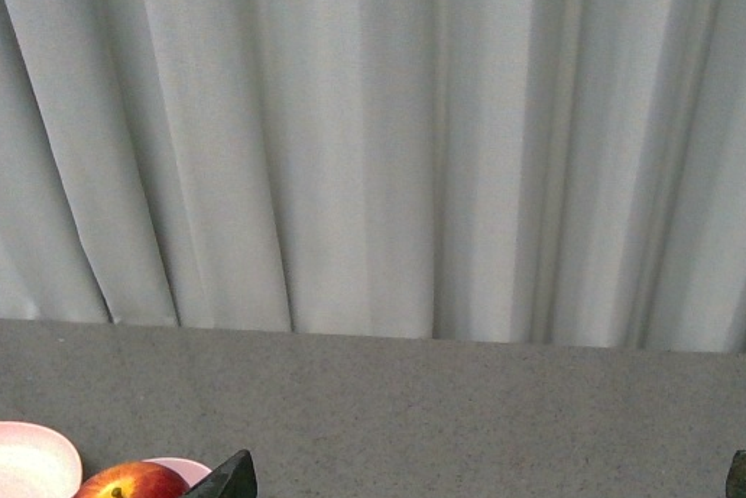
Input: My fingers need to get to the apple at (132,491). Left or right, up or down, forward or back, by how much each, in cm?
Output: Shift 20.4 cm to the left, 20.4 cm down and 19.5 cm forward.
